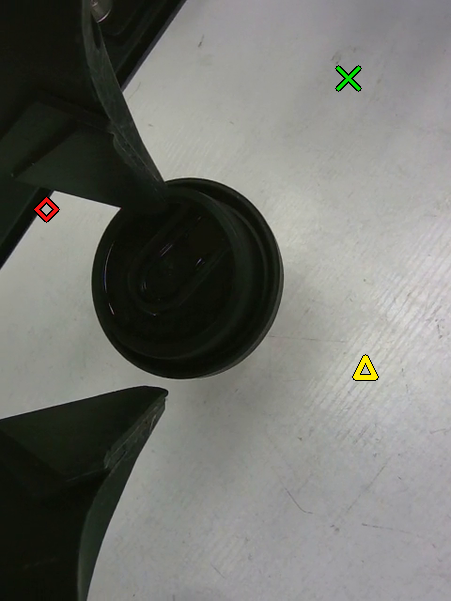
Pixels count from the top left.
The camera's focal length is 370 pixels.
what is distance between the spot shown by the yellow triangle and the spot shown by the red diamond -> 27.5 centimeters
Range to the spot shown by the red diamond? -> 30.7 centimeters
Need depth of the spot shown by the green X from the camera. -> 25.0 centimeters
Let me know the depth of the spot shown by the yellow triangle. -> 22.3 centimeters
